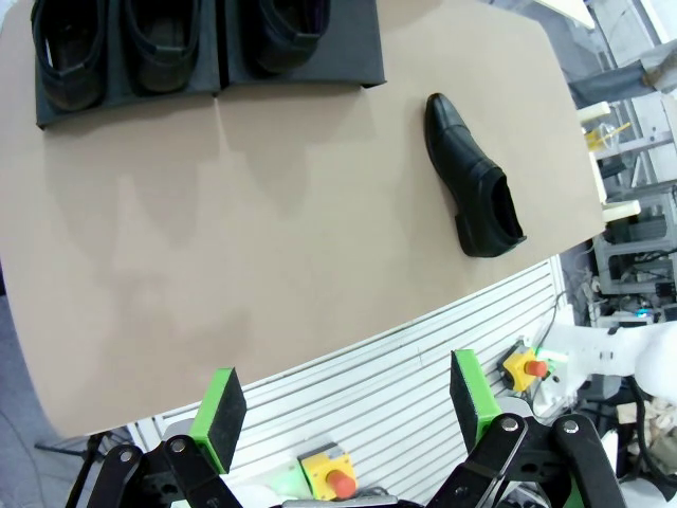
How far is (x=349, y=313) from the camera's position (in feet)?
1.65

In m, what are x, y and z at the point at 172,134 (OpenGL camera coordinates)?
(-0.203, 0.151, -0.413)

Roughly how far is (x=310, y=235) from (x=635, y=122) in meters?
4.13

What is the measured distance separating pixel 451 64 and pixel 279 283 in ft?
1.66

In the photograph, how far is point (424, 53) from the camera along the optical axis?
1.959 feet

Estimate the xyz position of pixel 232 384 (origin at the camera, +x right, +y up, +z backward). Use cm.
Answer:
(-4.1, -4.6, -13.4)

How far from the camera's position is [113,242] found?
378 millimetres

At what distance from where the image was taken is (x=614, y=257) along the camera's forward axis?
220.7 centimetres

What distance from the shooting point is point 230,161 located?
44.4cm

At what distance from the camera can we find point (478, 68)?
0.66 metres

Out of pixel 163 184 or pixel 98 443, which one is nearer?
pixel 163 184

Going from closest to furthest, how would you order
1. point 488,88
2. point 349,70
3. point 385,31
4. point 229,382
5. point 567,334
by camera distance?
point 229,382, point 349,70, point 385,31, point 488,88, point 567,334

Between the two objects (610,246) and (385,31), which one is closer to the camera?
(385,31)

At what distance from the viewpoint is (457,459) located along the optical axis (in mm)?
750

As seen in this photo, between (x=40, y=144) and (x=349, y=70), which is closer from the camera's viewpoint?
(x=40, y=144)

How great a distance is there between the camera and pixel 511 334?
832 millimetres

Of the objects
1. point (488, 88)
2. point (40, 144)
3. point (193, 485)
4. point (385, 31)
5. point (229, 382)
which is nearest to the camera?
point (193, 485)

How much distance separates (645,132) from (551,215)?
3.60 m

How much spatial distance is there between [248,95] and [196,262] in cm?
22.4

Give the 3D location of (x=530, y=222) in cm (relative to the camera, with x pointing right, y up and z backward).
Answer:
(36.7, 7.5, -68.7)

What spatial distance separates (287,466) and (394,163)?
52.0cm

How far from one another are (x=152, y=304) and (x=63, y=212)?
151 mm

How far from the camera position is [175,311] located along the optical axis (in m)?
0.41
